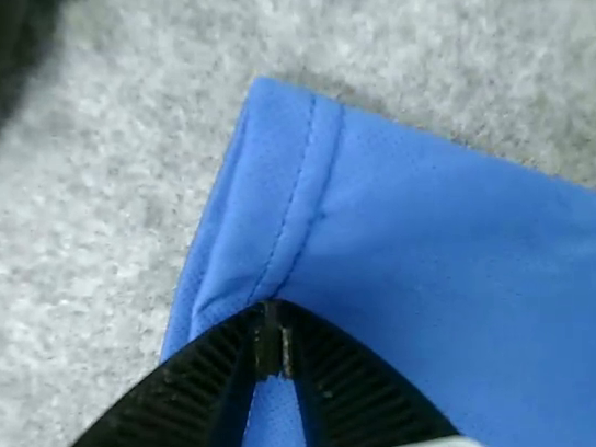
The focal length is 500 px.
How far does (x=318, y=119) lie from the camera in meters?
0.10

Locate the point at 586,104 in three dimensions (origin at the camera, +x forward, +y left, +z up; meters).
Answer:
(0.107, -0.061, 0.025)

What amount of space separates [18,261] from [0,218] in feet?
0.04

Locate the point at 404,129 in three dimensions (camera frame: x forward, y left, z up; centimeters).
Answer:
(10.4, -2.2, 1.9)

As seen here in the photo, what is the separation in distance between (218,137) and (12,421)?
0.09 m

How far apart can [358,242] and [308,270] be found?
0.044 feet

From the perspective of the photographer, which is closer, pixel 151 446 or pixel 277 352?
pixel 151 446

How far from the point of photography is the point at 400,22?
10.1 centimetres

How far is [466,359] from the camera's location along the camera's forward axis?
0.402 feet

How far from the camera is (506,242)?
0.371 ft

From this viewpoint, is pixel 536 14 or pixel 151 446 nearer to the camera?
pixel 151 446

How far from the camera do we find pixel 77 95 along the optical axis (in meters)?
0.10

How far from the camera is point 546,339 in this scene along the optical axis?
120mm

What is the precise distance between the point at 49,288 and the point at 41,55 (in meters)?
0.05

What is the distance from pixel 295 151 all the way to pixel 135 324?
0.06 meters

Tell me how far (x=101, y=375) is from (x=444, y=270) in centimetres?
8.9

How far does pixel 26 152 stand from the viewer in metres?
0.11

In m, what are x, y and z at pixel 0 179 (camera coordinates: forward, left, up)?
(0.109, 0.065, 0.010)

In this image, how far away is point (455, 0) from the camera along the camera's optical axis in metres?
0.10

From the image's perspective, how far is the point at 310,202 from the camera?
4.24 inches

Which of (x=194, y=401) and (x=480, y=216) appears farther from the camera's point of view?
(x=480, y=216)
